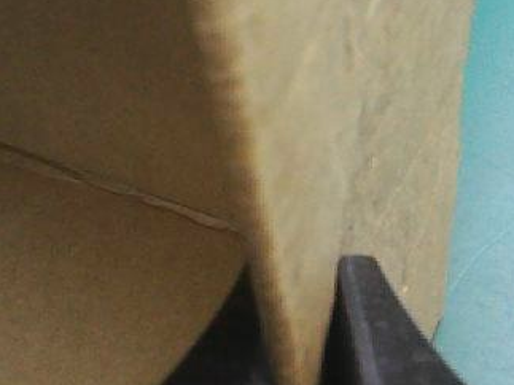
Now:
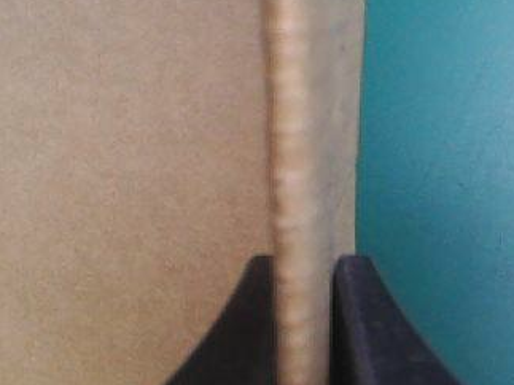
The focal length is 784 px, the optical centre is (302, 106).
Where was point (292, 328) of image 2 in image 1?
moved
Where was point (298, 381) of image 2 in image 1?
moved
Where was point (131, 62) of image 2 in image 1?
out of view
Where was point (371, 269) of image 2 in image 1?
on the gripper
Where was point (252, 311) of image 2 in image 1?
on the gripper
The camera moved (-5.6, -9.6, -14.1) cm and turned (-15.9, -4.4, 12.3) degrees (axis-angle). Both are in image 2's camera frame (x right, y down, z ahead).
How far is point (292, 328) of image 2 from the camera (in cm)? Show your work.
Match in image 1: it moved, so can't triangulate
Depth ≈ 9.2 cm
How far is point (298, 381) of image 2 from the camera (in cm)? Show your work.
Match in image 1: it moved, so can't triangulate
Depth ≈ 9.1 cm
